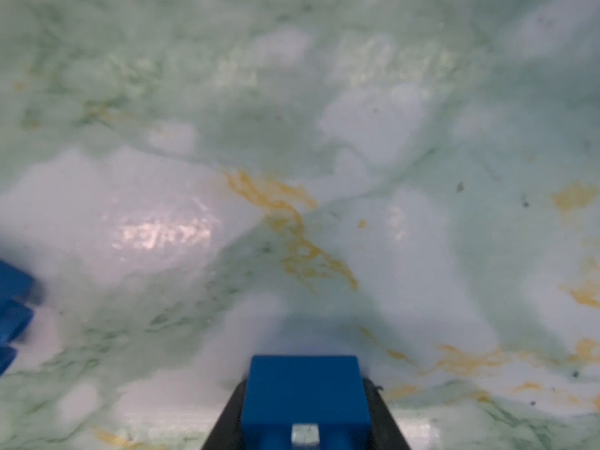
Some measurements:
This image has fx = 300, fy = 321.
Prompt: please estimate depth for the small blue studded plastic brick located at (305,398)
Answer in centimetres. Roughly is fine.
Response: 8 centimetres

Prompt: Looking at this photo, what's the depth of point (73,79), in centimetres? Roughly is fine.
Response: 6 centimetres

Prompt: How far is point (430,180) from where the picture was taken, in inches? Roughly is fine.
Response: 3 inches

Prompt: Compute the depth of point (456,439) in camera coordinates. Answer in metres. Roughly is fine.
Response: 0.11 metres

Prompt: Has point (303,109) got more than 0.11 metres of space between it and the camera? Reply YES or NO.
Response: NO

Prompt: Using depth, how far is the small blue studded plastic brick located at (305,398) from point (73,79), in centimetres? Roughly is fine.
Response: 9 centimetres

